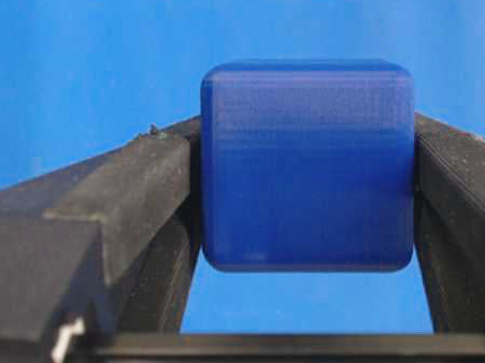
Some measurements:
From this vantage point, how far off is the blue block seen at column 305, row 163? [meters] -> 0.14 m
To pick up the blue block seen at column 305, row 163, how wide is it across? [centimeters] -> 4 cm
